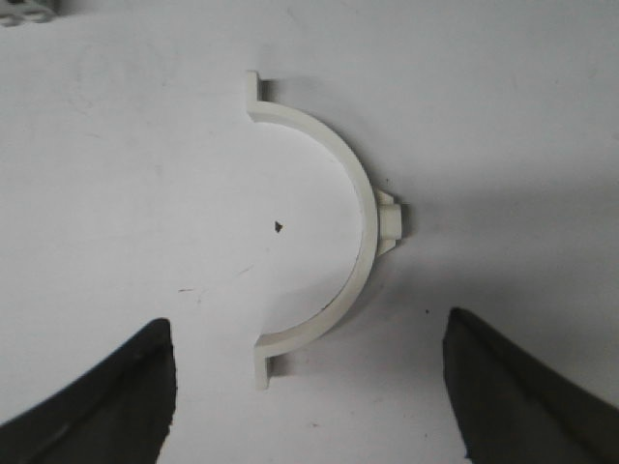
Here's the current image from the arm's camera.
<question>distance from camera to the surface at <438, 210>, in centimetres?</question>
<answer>Roughly 24.7 cm from the viewpoint.</answer>
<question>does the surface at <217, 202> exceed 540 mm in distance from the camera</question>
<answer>No</answer>
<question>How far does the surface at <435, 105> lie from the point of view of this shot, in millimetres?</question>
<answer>The camera is 248 mm from the surface at <435, 105>.</answer>
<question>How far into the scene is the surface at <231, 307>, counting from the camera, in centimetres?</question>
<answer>I'd estimate 24.8 cm.</answer>
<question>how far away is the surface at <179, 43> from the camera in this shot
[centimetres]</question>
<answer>Depth: 25.4 cm.</answer>
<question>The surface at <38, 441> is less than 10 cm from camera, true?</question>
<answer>Yes</answer>
